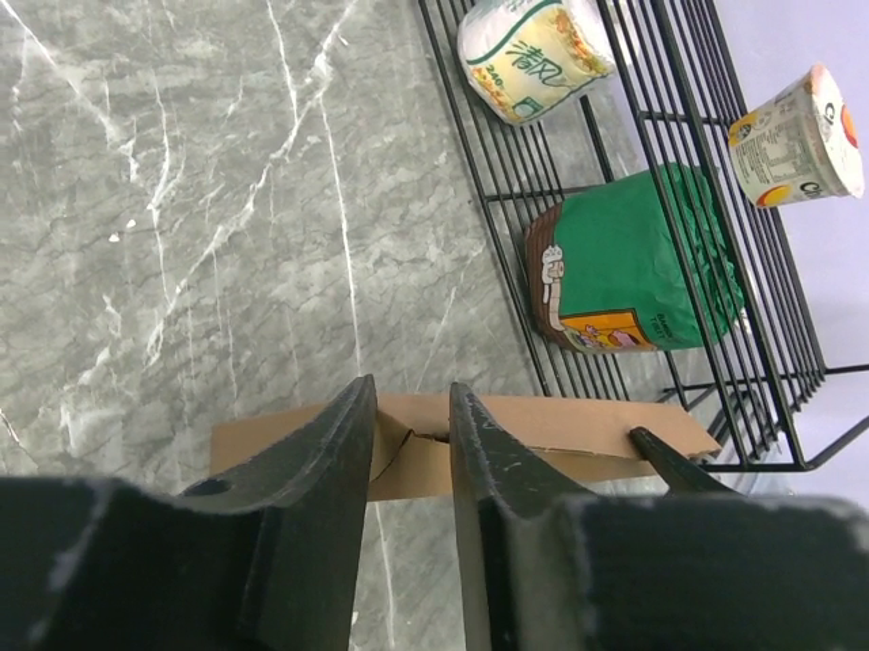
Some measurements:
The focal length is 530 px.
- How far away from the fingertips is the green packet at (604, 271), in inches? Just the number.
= 9.3
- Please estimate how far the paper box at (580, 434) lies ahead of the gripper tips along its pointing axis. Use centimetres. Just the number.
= 1.6
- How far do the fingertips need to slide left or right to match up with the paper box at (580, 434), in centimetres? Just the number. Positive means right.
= +6.2
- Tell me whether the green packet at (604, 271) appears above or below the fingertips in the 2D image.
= above
